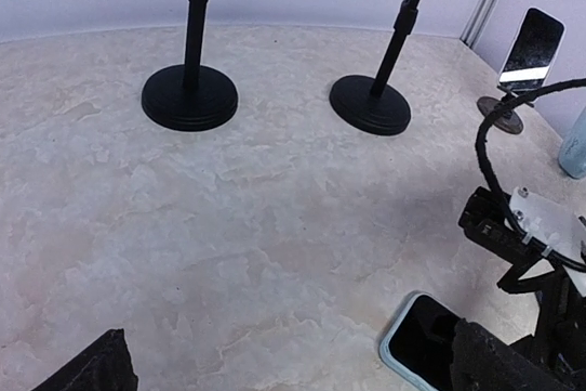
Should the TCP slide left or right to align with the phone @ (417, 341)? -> right
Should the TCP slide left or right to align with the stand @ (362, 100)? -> right
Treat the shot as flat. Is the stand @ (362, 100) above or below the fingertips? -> above
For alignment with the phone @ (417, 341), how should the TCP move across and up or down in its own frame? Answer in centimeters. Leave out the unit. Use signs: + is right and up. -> [10.2, -15.8]
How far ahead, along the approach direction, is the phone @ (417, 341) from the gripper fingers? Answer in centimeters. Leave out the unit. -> 11.7
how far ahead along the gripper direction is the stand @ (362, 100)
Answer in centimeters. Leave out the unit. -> 40.2
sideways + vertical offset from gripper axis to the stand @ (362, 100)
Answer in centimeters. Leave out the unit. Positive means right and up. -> [9.7, -5.1]
